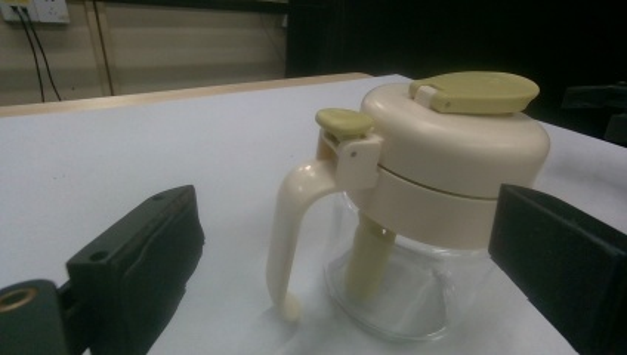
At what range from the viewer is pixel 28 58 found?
3.594ft

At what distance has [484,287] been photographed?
210mm

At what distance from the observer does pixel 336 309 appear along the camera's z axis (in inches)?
7.14

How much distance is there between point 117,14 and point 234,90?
3.453ft

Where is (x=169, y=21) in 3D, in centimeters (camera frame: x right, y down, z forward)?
(-62.1, -67.3, 137.1)

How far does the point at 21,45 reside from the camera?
106.7 centimetres

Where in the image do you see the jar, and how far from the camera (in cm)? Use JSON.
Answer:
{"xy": [435, 207], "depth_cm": 11.9}

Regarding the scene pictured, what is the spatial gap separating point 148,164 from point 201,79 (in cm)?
146.1

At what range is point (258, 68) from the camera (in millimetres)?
1805

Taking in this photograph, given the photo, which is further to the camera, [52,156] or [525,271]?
[52,156]

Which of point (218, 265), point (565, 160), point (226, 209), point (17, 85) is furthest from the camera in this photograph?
point (17, 85)

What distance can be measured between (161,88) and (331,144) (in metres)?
1.584

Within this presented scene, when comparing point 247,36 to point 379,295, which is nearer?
point 379,295

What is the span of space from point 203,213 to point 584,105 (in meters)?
0.424

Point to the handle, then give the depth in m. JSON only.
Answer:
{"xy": [292, 222], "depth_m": 0.127}

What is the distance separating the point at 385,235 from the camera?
14.8 centimetres

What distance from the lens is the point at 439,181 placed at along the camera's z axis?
0.115 m

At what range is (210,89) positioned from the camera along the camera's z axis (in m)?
0.535

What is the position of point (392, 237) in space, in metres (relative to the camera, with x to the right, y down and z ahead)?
(0.036, 0.027, 0.146)
